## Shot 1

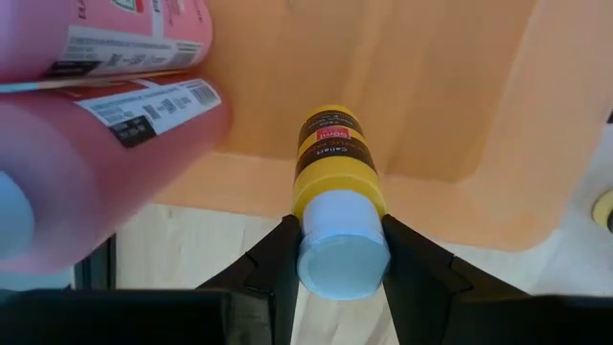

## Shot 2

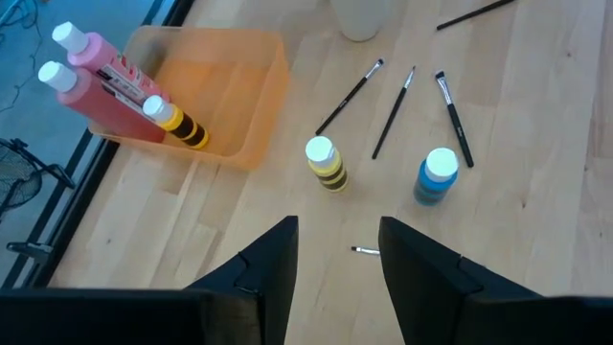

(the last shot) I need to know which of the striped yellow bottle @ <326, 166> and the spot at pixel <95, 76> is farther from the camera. spot at pixel <95, 76>
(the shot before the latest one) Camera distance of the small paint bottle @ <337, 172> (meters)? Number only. 0.106
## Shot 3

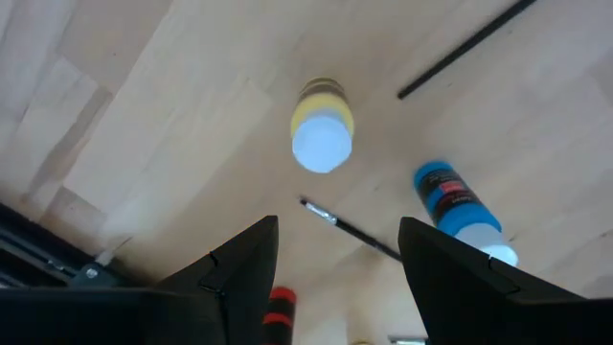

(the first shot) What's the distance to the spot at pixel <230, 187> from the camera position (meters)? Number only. 0.223
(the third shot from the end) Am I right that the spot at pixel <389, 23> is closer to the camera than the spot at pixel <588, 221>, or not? Yes
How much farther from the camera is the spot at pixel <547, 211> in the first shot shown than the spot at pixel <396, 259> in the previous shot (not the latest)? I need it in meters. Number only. 0.133
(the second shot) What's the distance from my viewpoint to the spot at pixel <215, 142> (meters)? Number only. 0.454
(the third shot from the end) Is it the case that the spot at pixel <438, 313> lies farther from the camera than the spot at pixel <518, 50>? No
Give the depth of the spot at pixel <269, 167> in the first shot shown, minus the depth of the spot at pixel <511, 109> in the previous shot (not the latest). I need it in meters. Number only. -0.149
